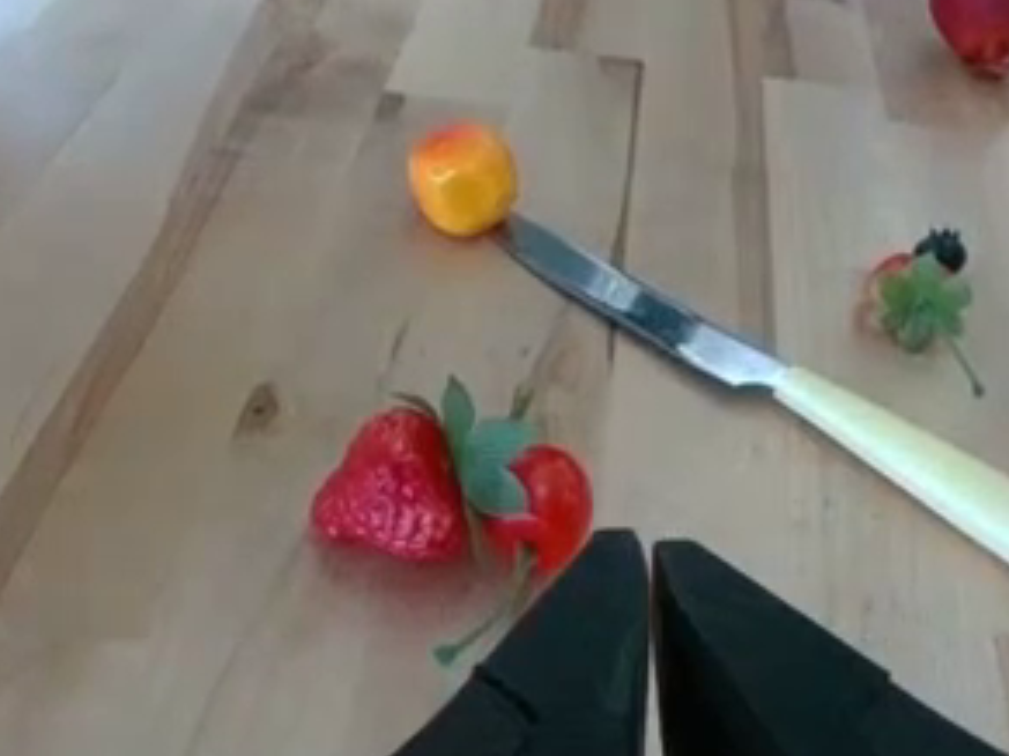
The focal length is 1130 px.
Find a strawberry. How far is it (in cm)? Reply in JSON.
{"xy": [393, 494], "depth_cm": 22.9}
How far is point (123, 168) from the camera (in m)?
0.34
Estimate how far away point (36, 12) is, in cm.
40.4
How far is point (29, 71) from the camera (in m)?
0.37
